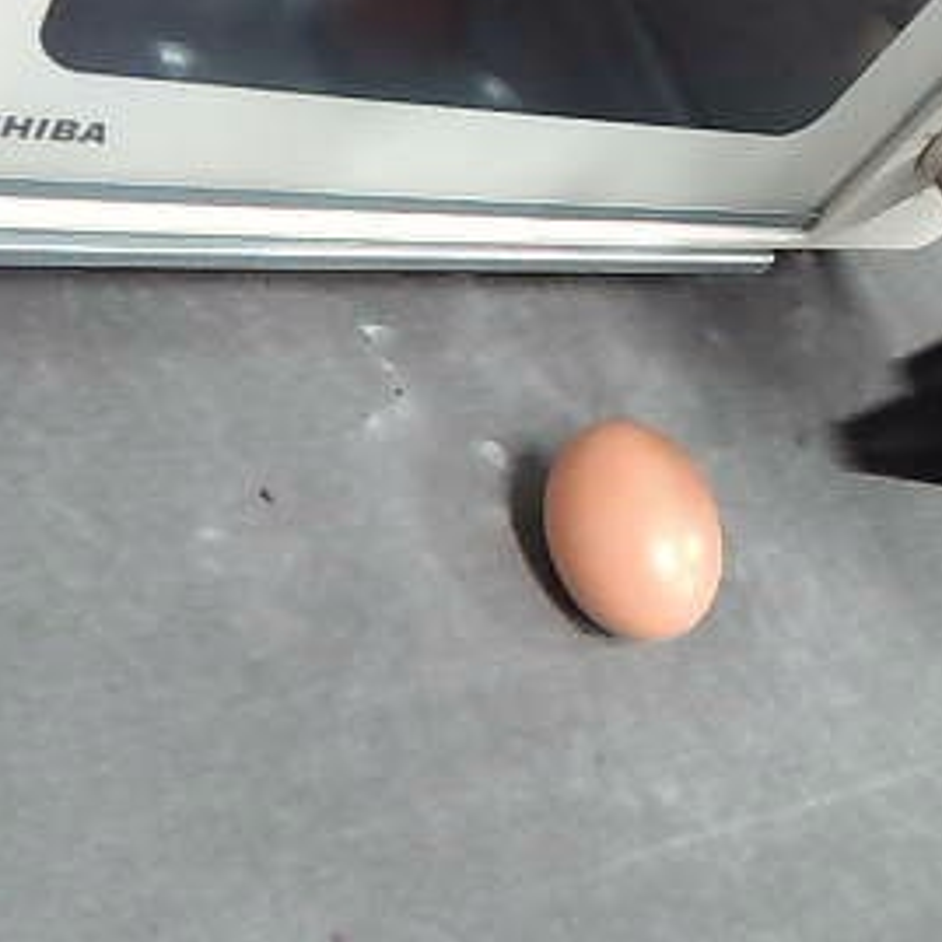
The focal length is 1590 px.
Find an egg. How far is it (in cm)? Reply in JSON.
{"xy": [632, 527], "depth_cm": 39.5}
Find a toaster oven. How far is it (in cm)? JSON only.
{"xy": [19, 43], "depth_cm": 29.4}
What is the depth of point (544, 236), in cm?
42.8
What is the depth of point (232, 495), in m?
0.373
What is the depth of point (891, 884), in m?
0.425
